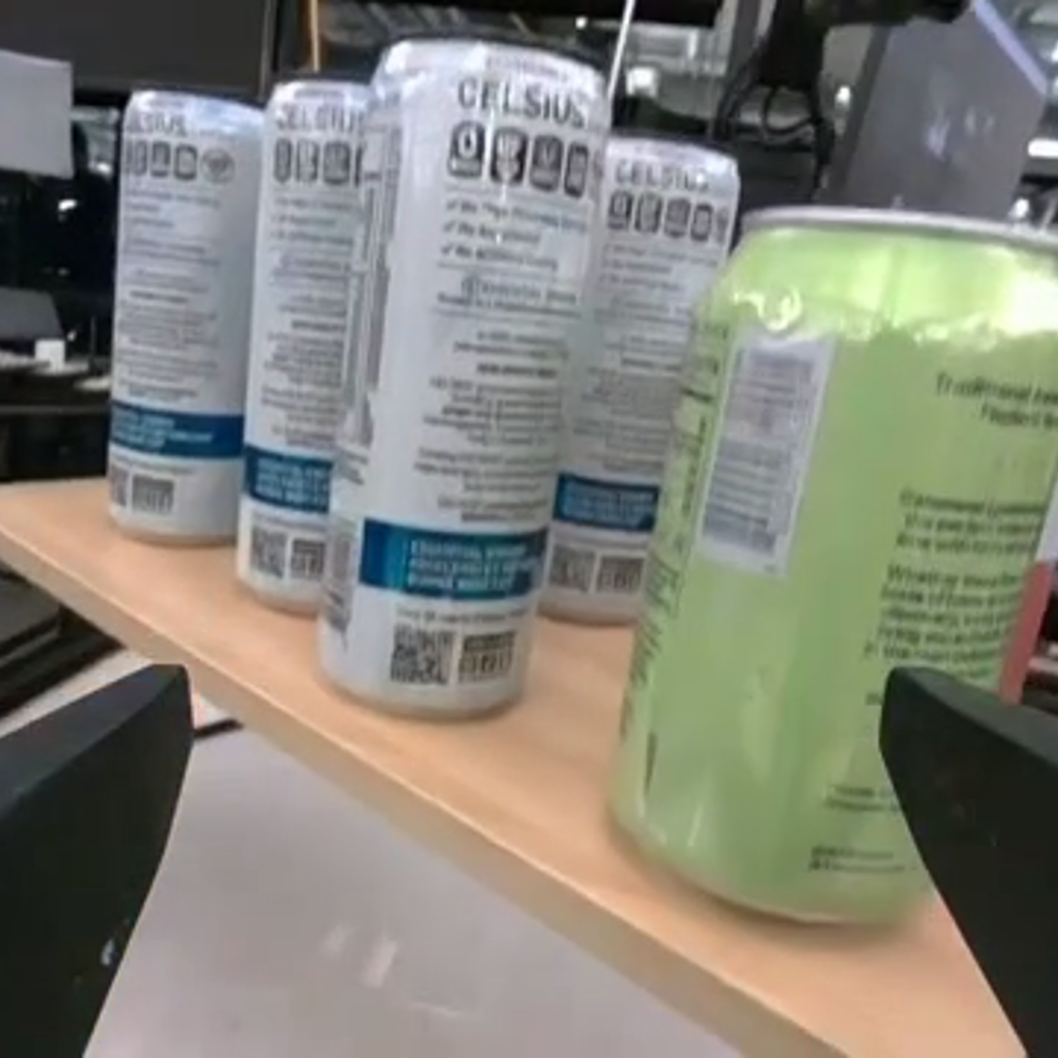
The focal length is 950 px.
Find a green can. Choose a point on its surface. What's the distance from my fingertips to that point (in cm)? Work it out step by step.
Where the fingertips would meet: pixel (531, 705), depth ~ 11.0 cm
Green can: pixel (894, 348), depth ~ 14.2 cm
Ahead = object depth - fingertip depth = 14.2 - 11.0 = 3.2 cm
Right of the fingertips ~ 5.8 cm
Down from the fingertips ~ -4.8 cm
Distance = sqrt(ahead**2 + right**2 + down**2) = sqrt(3.2**2 + 5.8**2 + (-4.8)**2) = 8.2 cm
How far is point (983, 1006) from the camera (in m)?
0.162
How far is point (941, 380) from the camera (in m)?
0.142
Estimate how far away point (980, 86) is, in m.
1.110
